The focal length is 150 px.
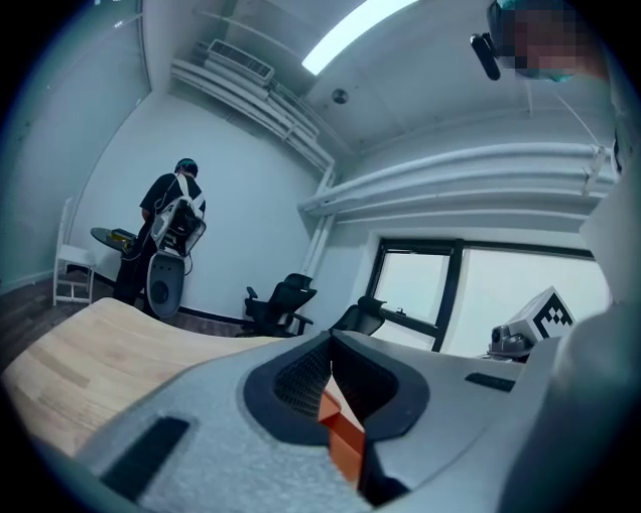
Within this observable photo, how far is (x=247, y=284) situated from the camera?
1928 mm

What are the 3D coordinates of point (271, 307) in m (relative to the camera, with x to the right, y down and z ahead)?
(-0.499, 0.525, 1.474)

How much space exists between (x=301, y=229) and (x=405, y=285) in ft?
5.484

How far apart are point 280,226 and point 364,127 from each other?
1.933 metres

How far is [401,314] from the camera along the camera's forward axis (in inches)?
54.84

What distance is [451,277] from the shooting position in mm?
1102

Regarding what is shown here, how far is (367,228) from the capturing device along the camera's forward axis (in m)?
1.783

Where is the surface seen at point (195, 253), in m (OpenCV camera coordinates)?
(-1.496, -0.035, 1.530)

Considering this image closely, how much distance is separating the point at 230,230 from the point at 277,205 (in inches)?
29.50

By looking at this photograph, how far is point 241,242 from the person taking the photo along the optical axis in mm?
1855

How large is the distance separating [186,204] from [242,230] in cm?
103.3

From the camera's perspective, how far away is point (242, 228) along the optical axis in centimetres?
184.8

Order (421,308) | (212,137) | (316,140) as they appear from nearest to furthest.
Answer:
(421,308) → (212,137) → (316,140)

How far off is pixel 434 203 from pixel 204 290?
2675 millimetres

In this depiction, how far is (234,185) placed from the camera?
5.666ft

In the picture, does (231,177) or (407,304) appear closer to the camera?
(407,304)

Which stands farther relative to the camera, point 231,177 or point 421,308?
point 231,177

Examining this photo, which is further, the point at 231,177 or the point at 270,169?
the point at 270,169

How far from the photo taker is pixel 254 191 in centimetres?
189.3

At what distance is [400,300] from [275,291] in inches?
50.74

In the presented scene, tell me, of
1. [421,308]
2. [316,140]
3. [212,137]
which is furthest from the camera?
[316,140]

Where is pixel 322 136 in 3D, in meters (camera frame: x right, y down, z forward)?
(0.015, -1.880, 2.022)

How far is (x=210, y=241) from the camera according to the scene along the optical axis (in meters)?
1.627
